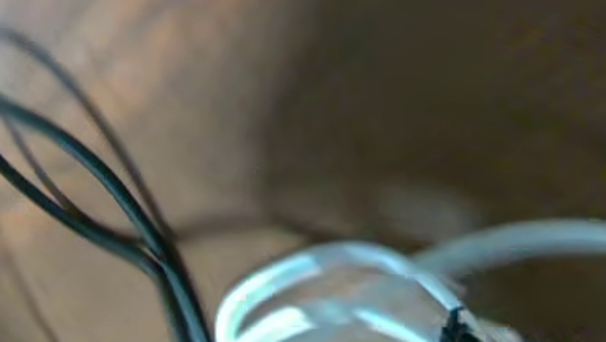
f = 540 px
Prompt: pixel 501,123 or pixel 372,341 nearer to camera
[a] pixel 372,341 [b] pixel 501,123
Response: [b] pixel 501,123

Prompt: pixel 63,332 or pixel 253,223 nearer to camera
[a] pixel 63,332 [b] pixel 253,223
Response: [b] pixel 253,223

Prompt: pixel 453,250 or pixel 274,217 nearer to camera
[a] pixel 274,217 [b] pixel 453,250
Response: [b] pixel 453,250

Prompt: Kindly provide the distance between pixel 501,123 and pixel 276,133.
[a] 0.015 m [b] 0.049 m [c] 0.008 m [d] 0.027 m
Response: [b] 0.049 m

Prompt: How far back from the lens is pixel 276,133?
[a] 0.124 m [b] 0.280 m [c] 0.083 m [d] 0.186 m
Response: [a] 0.124 m

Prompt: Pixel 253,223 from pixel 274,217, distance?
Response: 0.007 m

